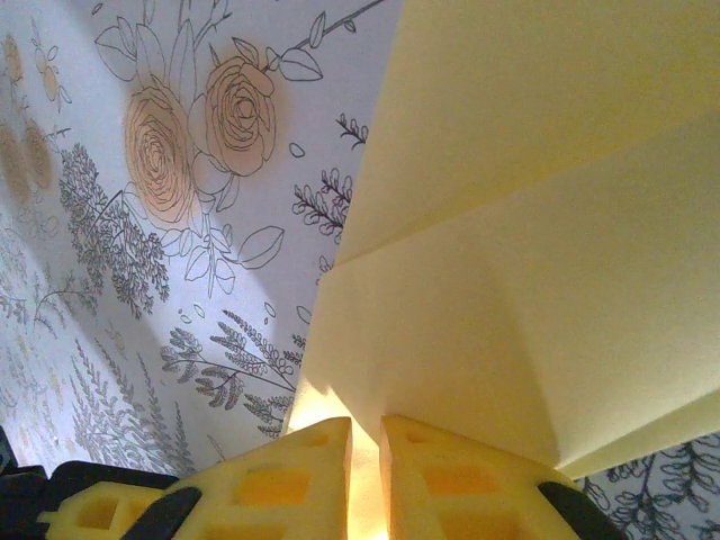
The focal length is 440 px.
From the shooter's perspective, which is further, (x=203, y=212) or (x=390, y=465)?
(x=203, y=212)

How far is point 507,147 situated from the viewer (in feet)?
0.210

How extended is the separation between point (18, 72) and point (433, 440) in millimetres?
220

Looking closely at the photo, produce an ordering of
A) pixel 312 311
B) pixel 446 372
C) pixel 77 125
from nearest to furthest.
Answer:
pixel 446 372, pixel 312 311, pixel 77 125

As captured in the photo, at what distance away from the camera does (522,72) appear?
0.200 ft

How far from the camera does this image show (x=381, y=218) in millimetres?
81

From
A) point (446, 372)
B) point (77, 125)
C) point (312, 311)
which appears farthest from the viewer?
point (77, 125)

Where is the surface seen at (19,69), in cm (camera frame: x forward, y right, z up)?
(18.0, -14.2, 8.3)

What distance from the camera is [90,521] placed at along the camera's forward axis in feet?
0.419

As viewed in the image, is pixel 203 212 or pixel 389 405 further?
pixel 203 212

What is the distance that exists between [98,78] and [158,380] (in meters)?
0.107

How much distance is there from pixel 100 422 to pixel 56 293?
0.070 m

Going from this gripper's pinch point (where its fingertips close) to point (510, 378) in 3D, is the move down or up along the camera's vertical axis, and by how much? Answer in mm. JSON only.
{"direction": "up", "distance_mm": 18}

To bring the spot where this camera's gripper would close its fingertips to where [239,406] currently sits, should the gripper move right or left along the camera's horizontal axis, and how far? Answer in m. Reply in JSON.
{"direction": "left", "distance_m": 0.038}

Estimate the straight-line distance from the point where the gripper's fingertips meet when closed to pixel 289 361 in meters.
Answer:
0.029

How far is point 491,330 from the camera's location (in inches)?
2.81

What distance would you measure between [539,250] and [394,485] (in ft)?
0.133

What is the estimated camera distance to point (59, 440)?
0.294 m

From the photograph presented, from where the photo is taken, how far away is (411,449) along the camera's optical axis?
7.4 centimetres

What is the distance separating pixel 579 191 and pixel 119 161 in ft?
0.461

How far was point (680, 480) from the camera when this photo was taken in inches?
2.37

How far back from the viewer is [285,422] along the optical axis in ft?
0.386

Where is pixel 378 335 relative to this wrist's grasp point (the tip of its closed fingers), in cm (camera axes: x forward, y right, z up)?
(-0.7, 0.2, 2.3)

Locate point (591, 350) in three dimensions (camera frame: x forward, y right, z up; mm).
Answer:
(63, 33, -12)

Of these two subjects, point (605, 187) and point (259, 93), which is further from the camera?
point (259, 93)

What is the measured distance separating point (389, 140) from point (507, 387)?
4.6 centimetres

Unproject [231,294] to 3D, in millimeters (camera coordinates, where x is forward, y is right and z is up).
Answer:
(119, -36, -7)
